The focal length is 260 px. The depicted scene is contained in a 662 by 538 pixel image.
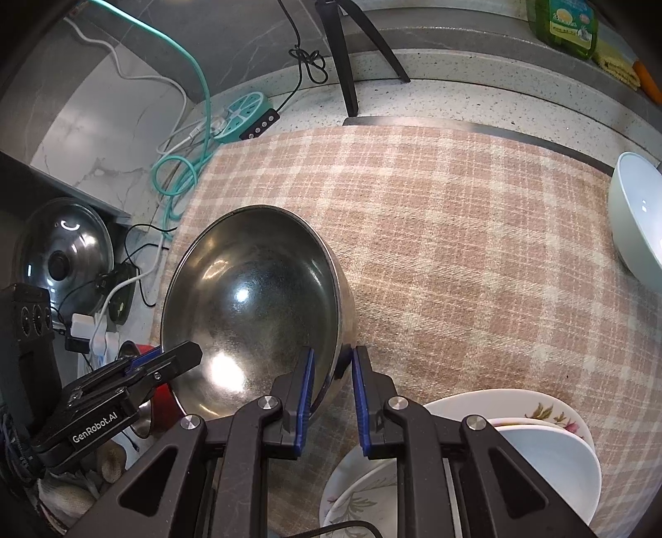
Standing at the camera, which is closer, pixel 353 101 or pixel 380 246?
pixel 380 246

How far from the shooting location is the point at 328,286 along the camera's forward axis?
14.9cm

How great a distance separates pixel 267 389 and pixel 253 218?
0.111 metres

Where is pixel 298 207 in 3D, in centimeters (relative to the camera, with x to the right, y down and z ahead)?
(-3.0, -7.2, 22.4)

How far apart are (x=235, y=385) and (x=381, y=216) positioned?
165 mm

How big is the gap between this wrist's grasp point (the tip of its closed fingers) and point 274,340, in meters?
0.050

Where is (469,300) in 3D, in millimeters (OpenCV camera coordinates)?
(92, 9, 152)

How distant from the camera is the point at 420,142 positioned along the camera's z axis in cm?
19.3

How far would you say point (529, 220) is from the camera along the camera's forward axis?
144 millimetres

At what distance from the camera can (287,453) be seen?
0.065 m

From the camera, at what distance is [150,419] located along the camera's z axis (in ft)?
0.586

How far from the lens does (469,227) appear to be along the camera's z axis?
16.3 centimetres

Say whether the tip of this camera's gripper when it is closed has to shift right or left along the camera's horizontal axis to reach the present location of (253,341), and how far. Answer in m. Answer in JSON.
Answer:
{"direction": "left", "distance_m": 0.054}

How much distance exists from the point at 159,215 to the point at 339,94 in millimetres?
396

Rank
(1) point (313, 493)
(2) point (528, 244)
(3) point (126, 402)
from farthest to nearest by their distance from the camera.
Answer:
(1) point (313, 493), (2) point (528, 244), (3) point (126, 402)

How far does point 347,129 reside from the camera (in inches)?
8.89

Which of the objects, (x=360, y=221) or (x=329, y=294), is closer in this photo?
(x=329, y=294)

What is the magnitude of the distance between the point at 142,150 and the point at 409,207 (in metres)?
0.521

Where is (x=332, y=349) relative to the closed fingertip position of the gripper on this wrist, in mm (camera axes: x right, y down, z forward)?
(-1, -2, 10)

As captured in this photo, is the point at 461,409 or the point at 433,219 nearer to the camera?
the point at 461,409

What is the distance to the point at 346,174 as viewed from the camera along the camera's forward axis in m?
0.214

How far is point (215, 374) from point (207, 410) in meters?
0.027

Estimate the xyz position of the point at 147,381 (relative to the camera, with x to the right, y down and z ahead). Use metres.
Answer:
(-0.113, 0.058, 0.119)

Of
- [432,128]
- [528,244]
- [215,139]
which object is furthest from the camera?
[215,139]

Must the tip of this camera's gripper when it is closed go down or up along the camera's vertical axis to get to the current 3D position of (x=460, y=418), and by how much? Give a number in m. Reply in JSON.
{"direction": "down", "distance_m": 0.038}

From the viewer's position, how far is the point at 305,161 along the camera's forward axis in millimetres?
239

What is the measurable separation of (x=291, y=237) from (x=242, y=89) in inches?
16.39
